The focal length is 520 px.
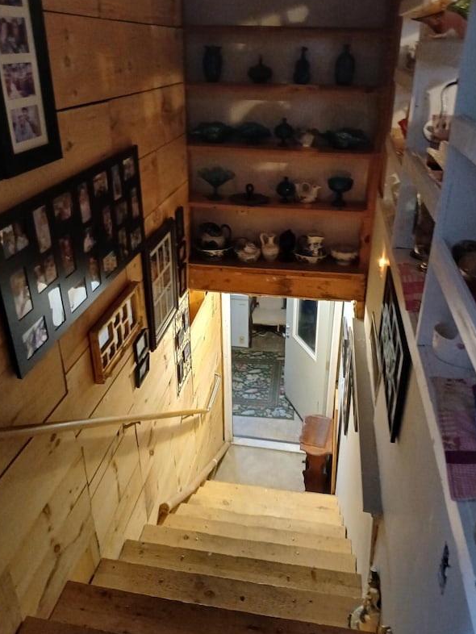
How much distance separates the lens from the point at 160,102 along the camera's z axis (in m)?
2.72

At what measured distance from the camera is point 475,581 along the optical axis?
910 mm

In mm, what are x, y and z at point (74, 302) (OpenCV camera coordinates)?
(-572, -52, 1829)

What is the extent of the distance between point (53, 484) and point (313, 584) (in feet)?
4.32

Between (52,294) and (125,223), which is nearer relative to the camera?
(52,294)

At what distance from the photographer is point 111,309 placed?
2187mm

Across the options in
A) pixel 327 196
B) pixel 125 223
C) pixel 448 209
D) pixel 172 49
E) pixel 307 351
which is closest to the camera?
pixel 448 209

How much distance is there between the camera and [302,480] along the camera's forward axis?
517 cm

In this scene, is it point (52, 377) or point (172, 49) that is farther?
point (172, 49)

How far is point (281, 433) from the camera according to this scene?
5.66 meters

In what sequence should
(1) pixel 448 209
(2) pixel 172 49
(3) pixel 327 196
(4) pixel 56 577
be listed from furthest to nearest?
(3) pixel 327 196 → (2) pixel 172 49 → (4) pixel 56 577 → (1) pixel 448 209

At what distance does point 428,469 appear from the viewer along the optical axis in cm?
139

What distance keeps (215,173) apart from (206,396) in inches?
77.1

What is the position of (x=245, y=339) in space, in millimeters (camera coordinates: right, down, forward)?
(100, 300, 6818)

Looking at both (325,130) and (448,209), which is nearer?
(448,209)

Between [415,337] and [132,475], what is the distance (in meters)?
1.75

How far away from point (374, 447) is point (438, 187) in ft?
4.75

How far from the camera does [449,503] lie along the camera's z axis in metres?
1.05

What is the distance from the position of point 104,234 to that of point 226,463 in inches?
150

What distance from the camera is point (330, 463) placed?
4.89 m

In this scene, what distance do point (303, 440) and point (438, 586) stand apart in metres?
3.54

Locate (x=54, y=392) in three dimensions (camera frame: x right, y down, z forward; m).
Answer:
(-0.63, 0.26, 1.79)

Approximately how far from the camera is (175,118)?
302 cm
